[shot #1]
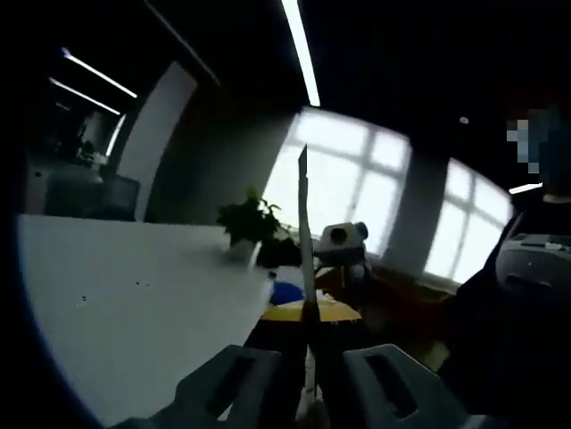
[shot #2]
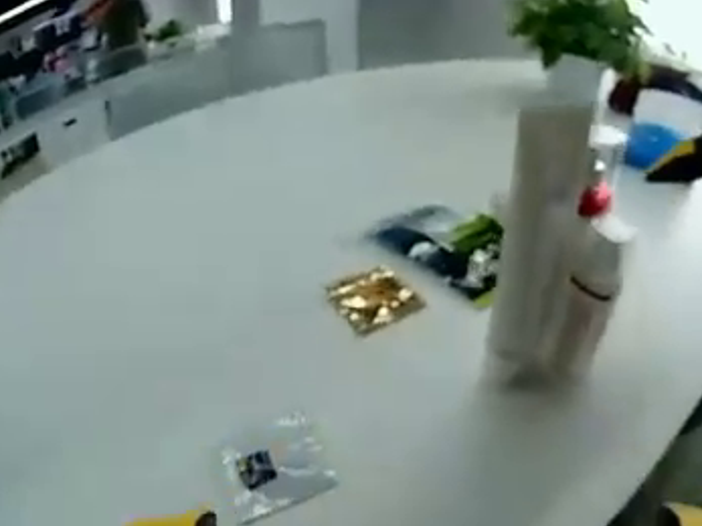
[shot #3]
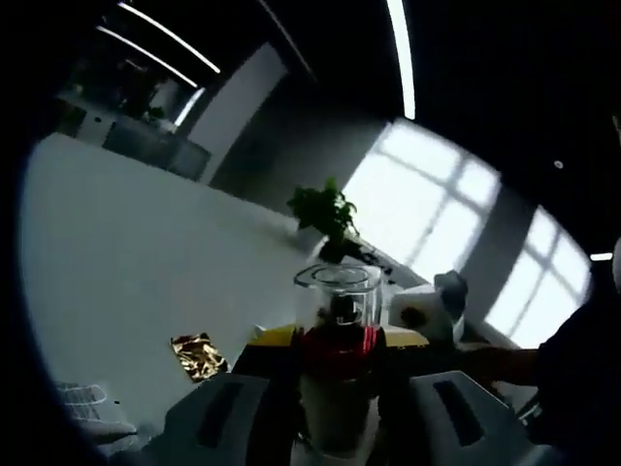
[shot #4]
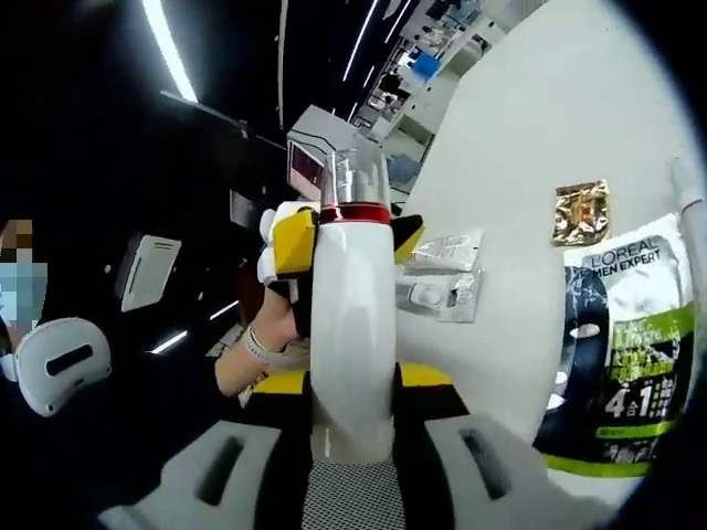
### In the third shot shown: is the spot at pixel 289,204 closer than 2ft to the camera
no

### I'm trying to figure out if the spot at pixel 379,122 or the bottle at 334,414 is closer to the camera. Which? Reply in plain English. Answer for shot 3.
For the spot at pixel 379,122 versus the bottle at 334,414, closer to the camera is the bottle at 334,414.

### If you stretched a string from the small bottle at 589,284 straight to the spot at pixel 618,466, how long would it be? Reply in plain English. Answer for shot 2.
The direct distance between the small bottle at 589,284 and the spot at pixel 618,466 works out to 0.4ft.

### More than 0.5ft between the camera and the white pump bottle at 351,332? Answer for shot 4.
no

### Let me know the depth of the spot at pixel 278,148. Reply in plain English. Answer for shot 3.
The distance between the lens and the spot at pixel 278,148 is 8.8ft.

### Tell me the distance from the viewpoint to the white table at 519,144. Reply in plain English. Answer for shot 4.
By my estimate, the white table at 519,144 is 0.8ft from the camera.

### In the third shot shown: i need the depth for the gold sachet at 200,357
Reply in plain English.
Along the camera's viewing axis, the gold sachet at 200,357 is 0.6ft out.

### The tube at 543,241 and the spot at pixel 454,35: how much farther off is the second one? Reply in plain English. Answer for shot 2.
Taking the tube at 543,241 as the reference, the spot at pixel 454,35 is farther away by 8.0ft.

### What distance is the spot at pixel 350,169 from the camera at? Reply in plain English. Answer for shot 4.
The z-distance from the camera to the spot at pixel 350,169 is 0.3ft.

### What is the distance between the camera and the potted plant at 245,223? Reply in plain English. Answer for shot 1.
The range from the camera to the potted plant at 245,223 is 3.0ft.

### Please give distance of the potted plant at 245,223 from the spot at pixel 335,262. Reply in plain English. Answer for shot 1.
The direct distance between the potted plant at 245,223 and the spot at pixel 335,262 works out to 2.4ft.

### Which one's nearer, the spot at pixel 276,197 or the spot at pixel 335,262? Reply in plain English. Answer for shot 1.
When the spot at pixel 276,197 and the spot at pixel 335,262 are compared by distance to the camera, the closer is the spot at pixel 335,262.

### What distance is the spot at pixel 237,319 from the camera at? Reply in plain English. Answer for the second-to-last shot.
The camera sees the spot at pixel 237,319 at a depth of 1.0ft.

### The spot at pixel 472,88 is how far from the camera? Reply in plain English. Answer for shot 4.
By my estimate, the spot at pixel 472,88 is 1.7ft from the camera.

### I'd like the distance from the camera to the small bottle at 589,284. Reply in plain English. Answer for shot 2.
The distance from the camera to the small bottle at 589,284 comes out to 0.7ft.

